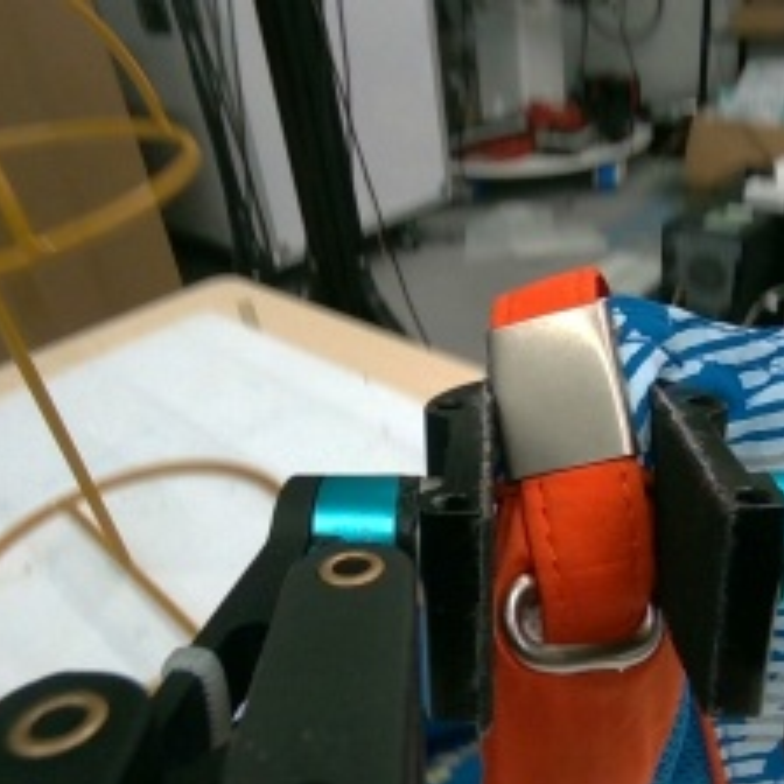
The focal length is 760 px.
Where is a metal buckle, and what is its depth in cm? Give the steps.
Location: (554, 358)
Edge pixels: (498, 402), (622, 377)
Span in pixels = √((622 − 498)² + (402 − 377)²) = 126 px
True span ≈ 1.7 cm
Distance = focal length × true span ÷ span in pixels = 760 × 1.7 ÷ 126 = 10.3 cm
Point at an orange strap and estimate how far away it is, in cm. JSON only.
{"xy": [579, 729], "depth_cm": 9.6}
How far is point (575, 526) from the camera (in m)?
0.095
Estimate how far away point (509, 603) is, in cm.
9.4
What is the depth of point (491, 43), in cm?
287.8
